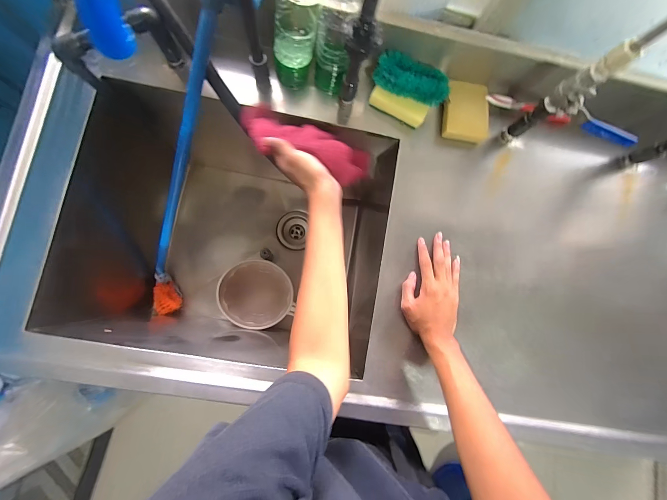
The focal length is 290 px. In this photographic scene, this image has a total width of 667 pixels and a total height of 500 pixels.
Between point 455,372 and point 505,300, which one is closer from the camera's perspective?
point 455,372

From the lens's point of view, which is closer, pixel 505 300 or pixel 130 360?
pixel 130 360

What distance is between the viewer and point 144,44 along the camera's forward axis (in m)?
0.455

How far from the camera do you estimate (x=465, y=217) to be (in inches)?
20.81

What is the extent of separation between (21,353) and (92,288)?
0.182 meters

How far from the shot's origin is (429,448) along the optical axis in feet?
1.966

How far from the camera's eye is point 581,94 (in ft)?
1.282

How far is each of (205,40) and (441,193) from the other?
0.447 metres

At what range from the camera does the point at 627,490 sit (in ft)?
4.324

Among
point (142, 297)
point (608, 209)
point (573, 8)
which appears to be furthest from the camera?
point (142, 297)

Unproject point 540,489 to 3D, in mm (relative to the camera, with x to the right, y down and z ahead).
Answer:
(204, 236, 282)

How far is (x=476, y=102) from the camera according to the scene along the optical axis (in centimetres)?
50.2

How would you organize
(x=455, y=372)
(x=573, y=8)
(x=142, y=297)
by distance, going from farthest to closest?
(x=142, y=297)
(x=573, y=8)
(x=455, y=372)

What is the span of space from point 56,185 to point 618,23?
0.915m

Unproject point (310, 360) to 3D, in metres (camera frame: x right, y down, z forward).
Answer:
(-0.027, 0.131, 0.339)

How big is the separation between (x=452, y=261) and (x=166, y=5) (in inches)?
23.01

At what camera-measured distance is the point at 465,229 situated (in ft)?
1.721

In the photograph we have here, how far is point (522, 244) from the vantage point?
532mm

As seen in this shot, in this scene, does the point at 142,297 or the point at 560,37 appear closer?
the point at 560,37

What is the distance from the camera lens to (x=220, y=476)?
0.192 m

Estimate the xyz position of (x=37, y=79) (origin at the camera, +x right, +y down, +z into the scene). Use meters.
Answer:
(-0.477, -0.275, 0.461)

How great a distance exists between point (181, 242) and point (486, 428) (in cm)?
79.0

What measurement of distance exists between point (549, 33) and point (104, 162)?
2.710 ft
